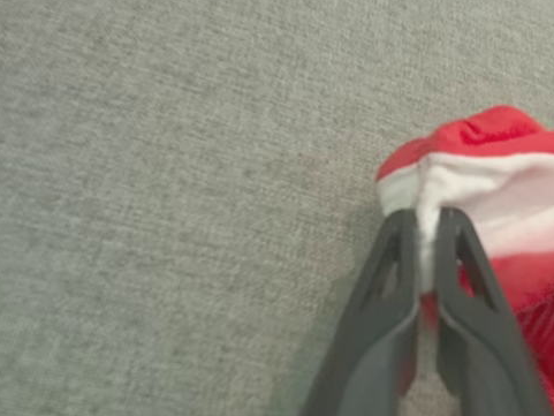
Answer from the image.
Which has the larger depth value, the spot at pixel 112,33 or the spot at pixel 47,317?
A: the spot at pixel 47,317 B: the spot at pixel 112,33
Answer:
B: the spot at pixel 112,33
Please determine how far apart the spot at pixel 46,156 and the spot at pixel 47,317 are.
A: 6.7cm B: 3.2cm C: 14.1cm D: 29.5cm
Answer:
B: 3.2cm
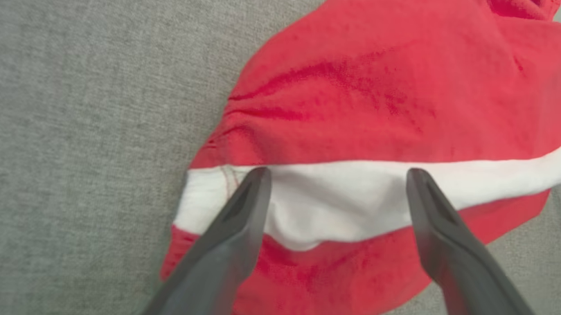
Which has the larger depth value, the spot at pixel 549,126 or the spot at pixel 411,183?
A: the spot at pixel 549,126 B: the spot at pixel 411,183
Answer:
A: the spot at pixel 549,126
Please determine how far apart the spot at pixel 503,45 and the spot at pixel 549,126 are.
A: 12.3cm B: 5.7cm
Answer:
B: 5.7cm
